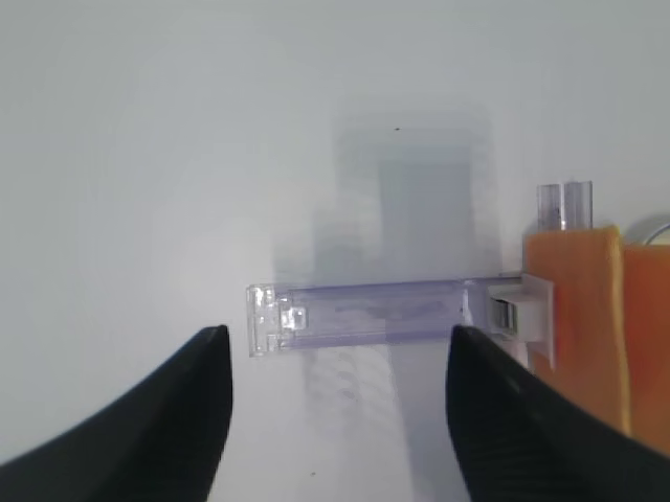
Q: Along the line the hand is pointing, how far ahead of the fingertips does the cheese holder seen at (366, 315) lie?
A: Estimated 0.146 metres.
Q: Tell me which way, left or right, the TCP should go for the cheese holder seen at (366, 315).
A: Right, judging by the image.
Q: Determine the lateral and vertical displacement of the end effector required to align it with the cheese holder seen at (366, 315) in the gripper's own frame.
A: Move 0.018 metres right and 0.080 metres down.
